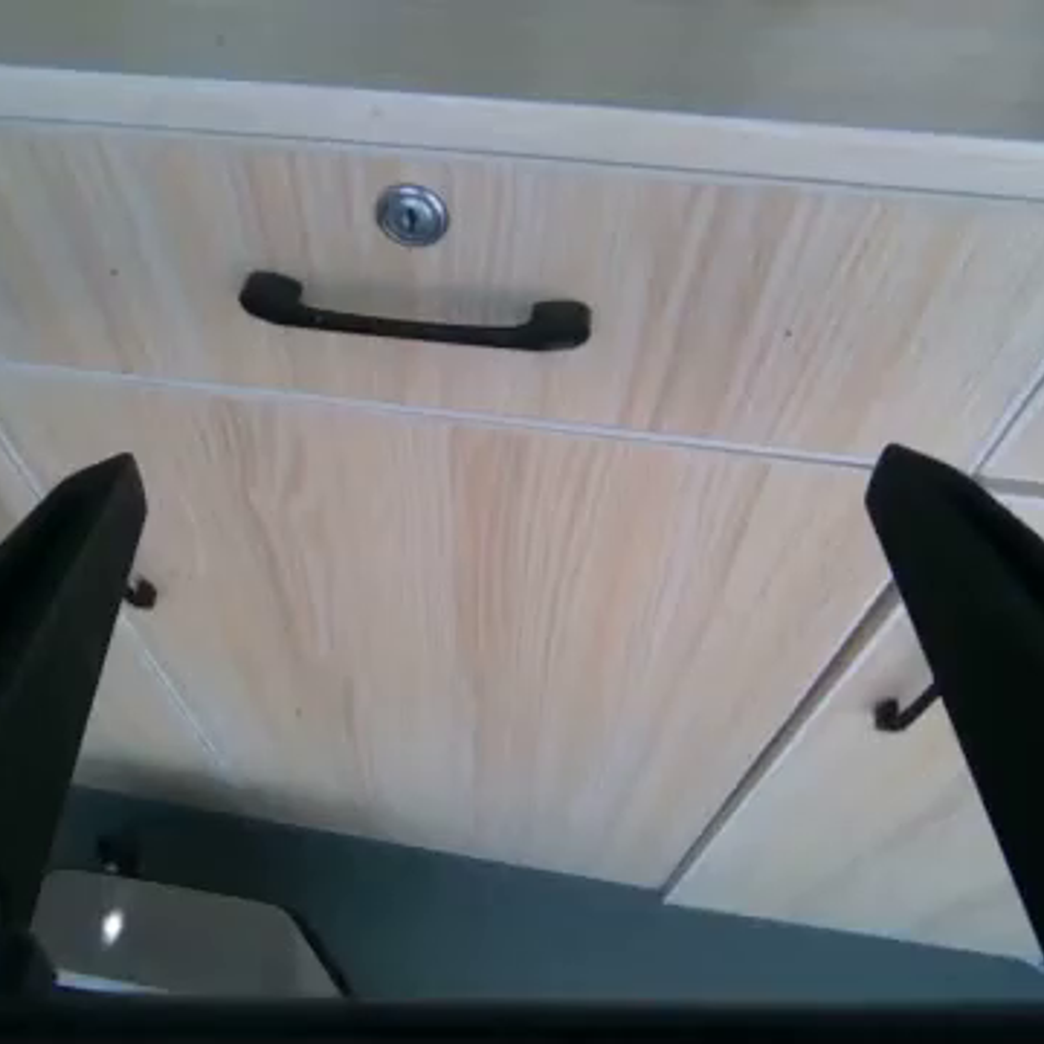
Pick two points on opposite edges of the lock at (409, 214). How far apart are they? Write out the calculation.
True size ≈ 2.5 cm
Edges: (375, 214), (448, 214)
Size in pixels = 448 − 375 = 73 px
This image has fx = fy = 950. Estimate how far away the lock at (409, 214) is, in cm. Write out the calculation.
Depth = focal length × true size ÷ size in pixels = 950 × 2.5 ÷ 73 = 32.5 cm
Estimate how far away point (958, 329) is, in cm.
32.1
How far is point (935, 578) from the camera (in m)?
0.11
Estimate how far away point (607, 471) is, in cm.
41.6
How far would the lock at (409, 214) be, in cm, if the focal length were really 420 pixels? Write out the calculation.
Depth = focal length × true size ÷ size in pixels = 420 × 2.5 ÷ 73 = 14.4 cm
